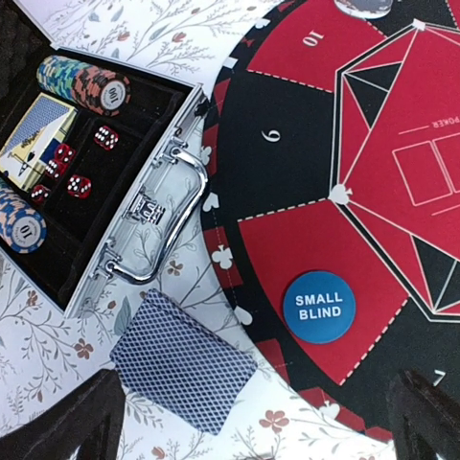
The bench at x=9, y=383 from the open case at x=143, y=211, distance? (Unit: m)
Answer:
About 0.238m
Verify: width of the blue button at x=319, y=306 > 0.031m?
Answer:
Yes
